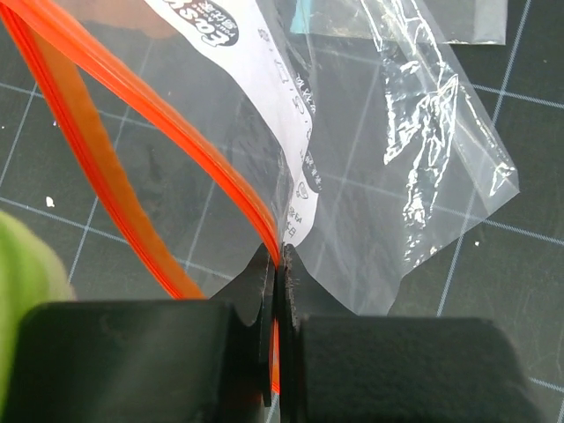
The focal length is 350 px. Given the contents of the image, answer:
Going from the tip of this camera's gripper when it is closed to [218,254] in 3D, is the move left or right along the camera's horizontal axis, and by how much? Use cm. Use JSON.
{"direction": "left", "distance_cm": 5.3}

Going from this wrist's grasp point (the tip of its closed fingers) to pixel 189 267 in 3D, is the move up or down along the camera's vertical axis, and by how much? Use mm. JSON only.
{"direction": "down", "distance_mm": 32}

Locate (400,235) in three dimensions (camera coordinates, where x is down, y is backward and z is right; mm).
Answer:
(21, -290, 99)

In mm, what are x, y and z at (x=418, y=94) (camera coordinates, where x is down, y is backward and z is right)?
(-101, -298, 117)

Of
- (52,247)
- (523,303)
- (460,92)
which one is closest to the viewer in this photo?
(523,303)

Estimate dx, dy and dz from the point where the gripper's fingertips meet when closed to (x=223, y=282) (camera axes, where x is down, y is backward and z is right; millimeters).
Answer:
(44, -149, -49)

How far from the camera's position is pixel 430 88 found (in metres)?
0.297

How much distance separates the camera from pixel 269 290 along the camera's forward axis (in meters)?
0.093

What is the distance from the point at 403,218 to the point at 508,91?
5.38 inches

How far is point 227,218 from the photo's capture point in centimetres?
30.3

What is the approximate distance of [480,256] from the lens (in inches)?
10.80

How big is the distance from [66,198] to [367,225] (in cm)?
28.0

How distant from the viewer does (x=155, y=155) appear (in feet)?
1.037

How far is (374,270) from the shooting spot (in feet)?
0.963

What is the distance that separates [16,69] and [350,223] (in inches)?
14.29

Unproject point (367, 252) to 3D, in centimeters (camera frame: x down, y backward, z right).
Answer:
(3.6, -29.8, 7.2)

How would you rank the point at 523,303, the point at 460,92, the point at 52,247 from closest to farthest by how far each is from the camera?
the point at 523,303 < the point at 460,92 < the point at 52,247

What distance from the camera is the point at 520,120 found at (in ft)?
0.918

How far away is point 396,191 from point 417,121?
0.217ft

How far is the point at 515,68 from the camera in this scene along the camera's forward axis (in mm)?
284

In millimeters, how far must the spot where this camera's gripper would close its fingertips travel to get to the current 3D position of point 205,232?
168

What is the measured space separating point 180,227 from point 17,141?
191mm

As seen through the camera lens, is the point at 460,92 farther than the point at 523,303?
Yes

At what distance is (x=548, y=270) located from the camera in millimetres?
267

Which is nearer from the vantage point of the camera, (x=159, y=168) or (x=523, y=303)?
(x=523, y=303)
